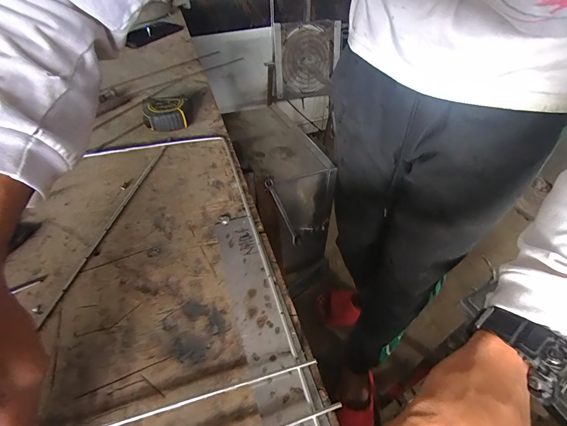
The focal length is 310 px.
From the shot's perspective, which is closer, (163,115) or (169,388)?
(169,388)

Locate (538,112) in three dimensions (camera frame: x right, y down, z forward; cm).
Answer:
(31.0, -12.3, 37.8)

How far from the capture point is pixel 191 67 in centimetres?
68.6

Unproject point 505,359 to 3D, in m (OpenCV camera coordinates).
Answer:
(0.150, 0.099, 0.211)

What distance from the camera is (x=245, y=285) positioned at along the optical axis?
302 mm

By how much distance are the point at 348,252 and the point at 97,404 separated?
2.210ft

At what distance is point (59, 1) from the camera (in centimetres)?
23.6

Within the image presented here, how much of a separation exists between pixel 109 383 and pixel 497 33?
518mm

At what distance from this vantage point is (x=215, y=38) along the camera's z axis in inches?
58.58

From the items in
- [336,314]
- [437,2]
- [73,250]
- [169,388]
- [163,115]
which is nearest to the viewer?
[169,388]

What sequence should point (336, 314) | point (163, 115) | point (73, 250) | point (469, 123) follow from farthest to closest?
point (336, 314) → point (163, 115) → point (469, 123) → point (73, 250)

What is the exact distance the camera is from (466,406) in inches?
7.67

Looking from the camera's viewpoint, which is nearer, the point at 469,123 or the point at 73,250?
the point at 73,250

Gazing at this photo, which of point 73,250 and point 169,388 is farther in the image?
point 73,250

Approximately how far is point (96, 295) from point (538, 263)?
1.236 ft

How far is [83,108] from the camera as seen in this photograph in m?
0.262

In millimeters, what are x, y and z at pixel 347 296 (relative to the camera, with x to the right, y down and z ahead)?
(218, 288, 1067)

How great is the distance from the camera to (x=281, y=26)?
4.198 ft

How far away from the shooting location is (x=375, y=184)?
1.869 feet

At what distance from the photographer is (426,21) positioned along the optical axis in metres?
0.379

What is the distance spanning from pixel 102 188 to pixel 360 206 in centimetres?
46.2

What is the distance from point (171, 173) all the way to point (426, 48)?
374mm

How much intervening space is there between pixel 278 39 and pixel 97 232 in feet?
4.003
